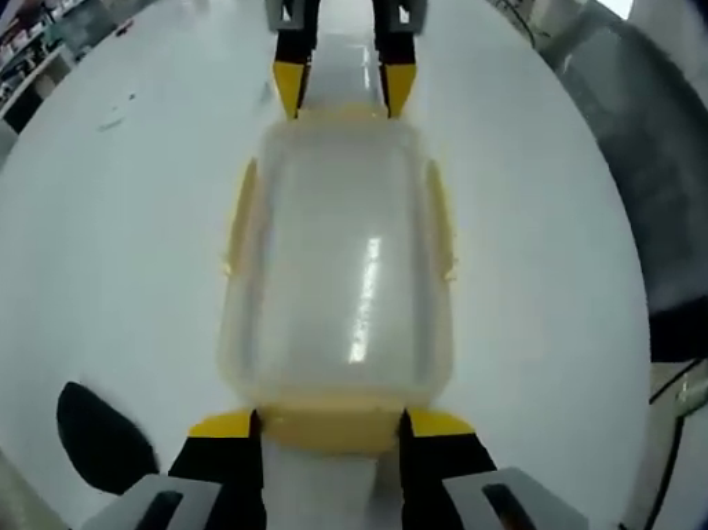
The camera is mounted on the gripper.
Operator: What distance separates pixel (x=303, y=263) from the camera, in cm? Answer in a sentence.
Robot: Relative to the camera, pixel (x=303, y=263) sits at a depth of 16.1 cm.
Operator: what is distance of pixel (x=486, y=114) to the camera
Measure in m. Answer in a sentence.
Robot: Relative to the camera, pixel (x=486, y=114) sits at a depth of 0.234 m.
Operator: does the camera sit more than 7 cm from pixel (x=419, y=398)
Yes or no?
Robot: Yes
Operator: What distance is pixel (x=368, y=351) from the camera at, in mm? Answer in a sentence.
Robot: The estimated depth of pixel (x=368, y=351) from the camera is 140 mm.
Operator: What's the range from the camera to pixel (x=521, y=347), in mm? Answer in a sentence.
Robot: The camera sees pixel (x=521, y=347) at a depth of 159 mm.
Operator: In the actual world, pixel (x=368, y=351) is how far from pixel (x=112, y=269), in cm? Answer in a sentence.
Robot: The straight-line distance between pixel (x=368, y=351) and pixel (x=112, y=269) is 20.9 cm.
